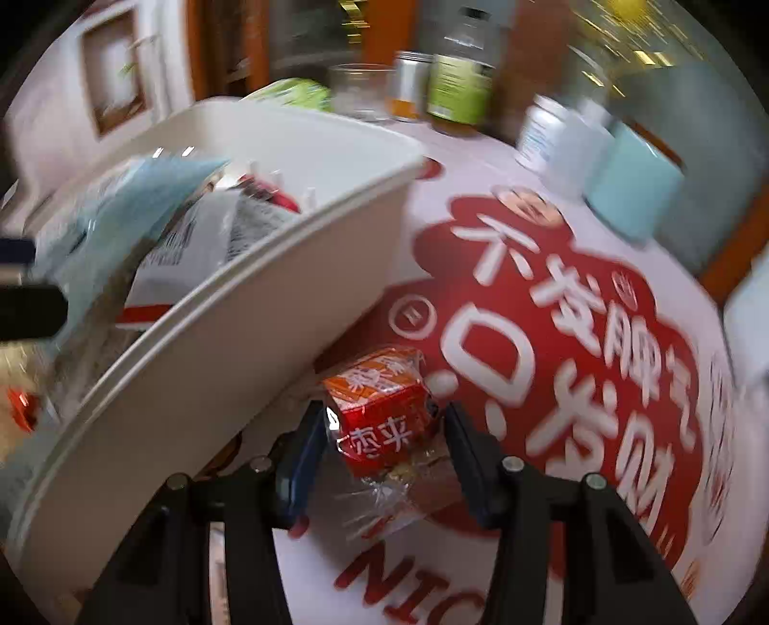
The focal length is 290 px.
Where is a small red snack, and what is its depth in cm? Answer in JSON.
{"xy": [380, 395], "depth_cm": 10.4}
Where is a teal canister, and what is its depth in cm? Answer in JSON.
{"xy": [613, 193], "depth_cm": 23.2}
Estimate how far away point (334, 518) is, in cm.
10.8
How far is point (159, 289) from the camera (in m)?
0.10
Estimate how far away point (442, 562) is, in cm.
10.0
